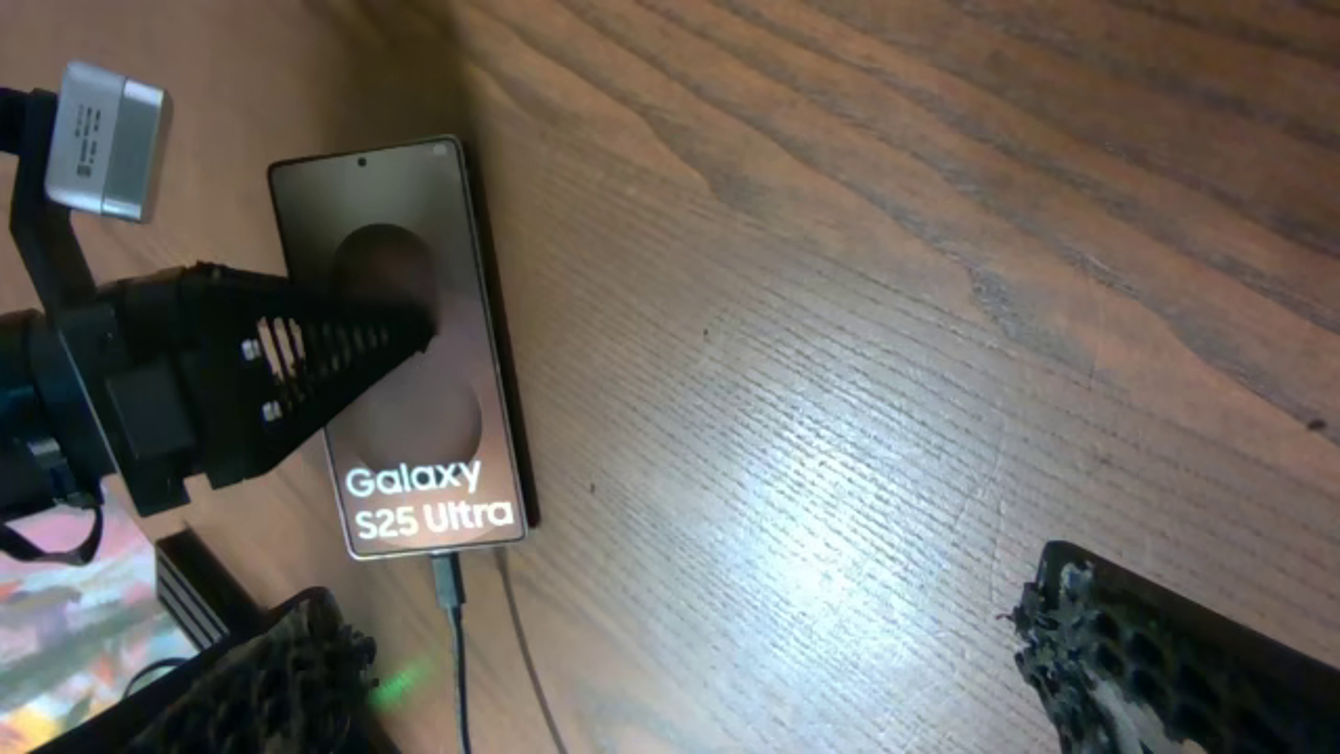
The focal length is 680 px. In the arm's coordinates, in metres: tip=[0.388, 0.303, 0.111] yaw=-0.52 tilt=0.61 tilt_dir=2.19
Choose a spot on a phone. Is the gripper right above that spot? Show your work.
Phone: at (373, 210)
Spot straight below the gripper: (889, 433)
Error right in the picture ≈ -0.184 m
Error up in the picture ≈ 0.065 m
Picture right, in the arm's axes = (cos(yaw), sin(yaw)) = (cos(-0.52), sin(-0.52)) = (0.868, -0.497)
Picture up, in the arm's axes = (-sin(yaw), cos(yaw)) = (0.497, 0.868)
Move = error right × picture right + error up × picture up = -0.184 × (0.868, -0.497) + 0.065 × (0.497, 0.868) = (-0.127, 0.148) m
Target = tip + move = (0.388, 0.303) + (-0.127, 0.148) = (0.261, 0.451) m
Distance to move = √((-0.127)² + 0.148²) = 0.195 m
Lined up (within 0.02 m)? 0.195 ≥ 0.02, so no
